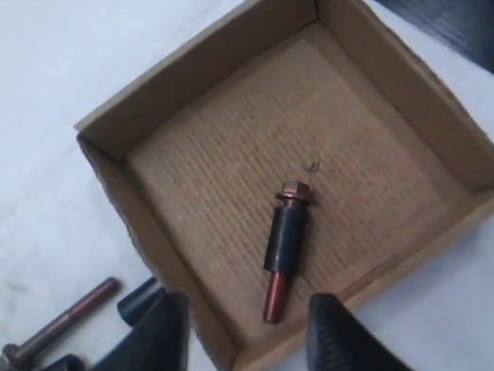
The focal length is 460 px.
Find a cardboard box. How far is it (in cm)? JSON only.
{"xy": [193, 82], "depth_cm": 26.1}
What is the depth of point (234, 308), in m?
0.25
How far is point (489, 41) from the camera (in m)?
0.27
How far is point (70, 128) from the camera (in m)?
0.29
